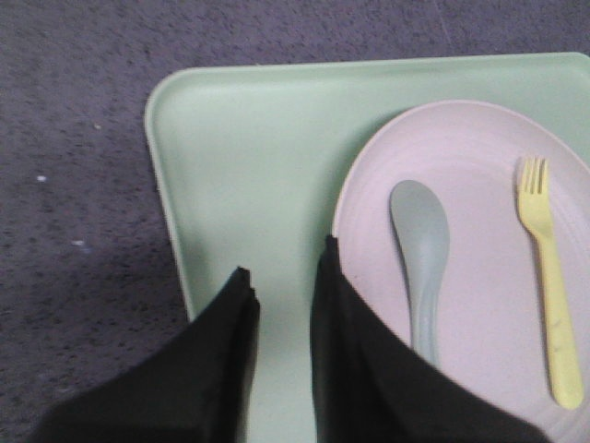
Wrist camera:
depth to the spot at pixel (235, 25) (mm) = 274
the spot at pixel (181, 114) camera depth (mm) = 243
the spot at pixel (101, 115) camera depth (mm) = 232
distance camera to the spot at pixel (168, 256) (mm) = 225
